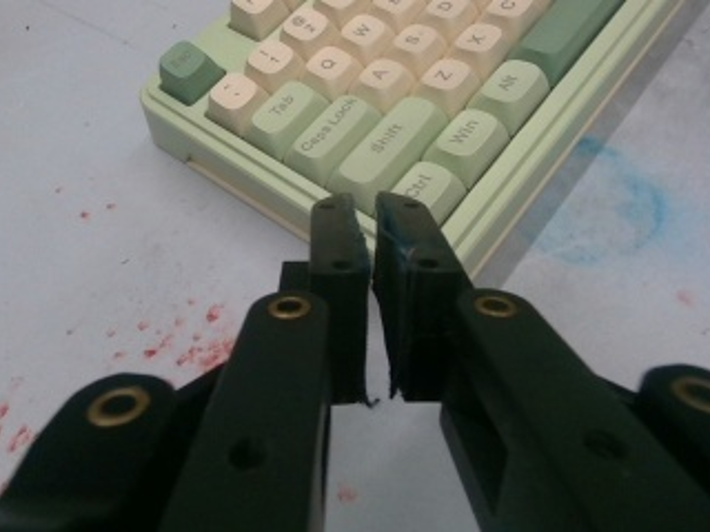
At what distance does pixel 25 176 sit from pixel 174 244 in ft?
0.319

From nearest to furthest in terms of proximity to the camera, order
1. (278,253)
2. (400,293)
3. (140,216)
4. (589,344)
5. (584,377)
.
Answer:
(584,377), (400,293), (589,344), (278,253), (140,216)

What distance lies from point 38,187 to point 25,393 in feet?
0.322

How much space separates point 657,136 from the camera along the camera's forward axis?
16.4 centimetres

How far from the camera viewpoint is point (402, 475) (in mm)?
129

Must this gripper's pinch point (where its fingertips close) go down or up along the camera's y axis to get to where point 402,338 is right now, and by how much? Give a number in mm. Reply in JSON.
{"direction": "down", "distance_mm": 18}

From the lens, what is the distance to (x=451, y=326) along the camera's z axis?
0.270 feet

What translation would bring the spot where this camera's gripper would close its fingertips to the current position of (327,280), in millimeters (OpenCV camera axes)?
(-6, 7, -25)

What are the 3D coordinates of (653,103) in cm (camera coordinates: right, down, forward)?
(10.4, -5.7, 17.0)

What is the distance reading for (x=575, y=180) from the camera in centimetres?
16.2

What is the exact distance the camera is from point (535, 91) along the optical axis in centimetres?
15.0

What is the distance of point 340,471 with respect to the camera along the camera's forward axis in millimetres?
132

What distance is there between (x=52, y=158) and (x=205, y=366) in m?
0.140

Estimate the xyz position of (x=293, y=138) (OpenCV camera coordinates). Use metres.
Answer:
(-0.020, -0.042, 0.158)

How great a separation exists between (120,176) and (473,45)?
15.1 centimetres

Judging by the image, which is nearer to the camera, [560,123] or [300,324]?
[300,324]

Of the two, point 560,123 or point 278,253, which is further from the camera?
point 278,253

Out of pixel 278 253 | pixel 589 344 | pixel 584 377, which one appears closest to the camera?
pixel 584 377

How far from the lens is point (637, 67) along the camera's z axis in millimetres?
179

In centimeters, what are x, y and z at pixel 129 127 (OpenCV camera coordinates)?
(-10.4, -6.4, 21.9)

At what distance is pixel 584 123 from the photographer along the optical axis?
16.2 centimetres

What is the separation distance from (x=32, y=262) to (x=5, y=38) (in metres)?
0.179

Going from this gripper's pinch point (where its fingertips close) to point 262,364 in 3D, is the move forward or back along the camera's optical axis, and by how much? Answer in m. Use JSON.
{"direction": "back", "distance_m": 0.043}

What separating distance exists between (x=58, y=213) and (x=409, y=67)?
0.514 ft

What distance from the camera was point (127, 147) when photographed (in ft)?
0.700

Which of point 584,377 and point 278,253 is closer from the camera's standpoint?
point 584,377

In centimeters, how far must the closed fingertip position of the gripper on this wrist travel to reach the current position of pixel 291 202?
5.2
